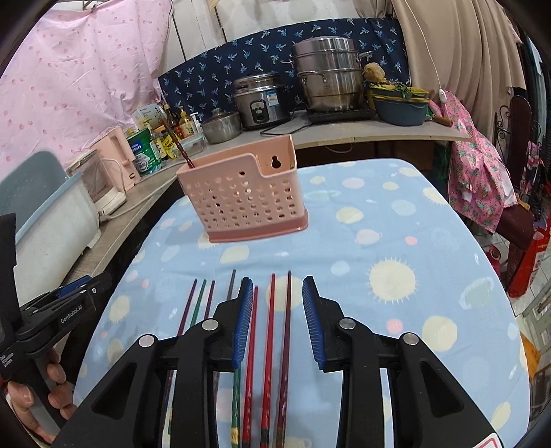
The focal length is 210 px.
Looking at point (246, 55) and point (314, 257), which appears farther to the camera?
point (246, 55)

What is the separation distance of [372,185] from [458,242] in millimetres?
216

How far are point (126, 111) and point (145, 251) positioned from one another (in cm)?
92.4

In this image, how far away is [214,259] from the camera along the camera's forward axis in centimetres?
34.9

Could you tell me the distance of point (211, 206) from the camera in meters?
0.337

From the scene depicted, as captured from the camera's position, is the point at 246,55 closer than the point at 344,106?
No

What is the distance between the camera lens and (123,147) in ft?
1.885

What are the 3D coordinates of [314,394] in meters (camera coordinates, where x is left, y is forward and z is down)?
(-0.036, 0.162, 0.159)

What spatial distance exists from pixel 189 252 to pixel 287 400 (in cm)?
31.1

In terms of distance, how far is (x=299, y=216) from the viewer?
13.48 inches

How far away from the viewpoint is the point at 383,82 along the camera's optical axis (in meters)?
0.694

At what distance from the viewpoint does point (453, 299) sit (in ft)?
0.600

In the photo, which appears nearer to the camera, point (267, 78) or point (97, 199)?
point (97, 199)

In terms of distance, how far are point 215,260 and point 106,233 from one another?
0.350m

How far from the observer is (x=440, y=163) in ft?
2.230

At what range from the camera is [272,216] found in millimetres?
339

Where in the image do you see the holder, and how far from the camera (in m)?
(246, 200), 0.321 m

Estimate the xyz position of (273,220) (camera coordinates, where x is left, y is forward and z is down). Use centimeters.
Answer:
(0.6, 34.3, -1.8)
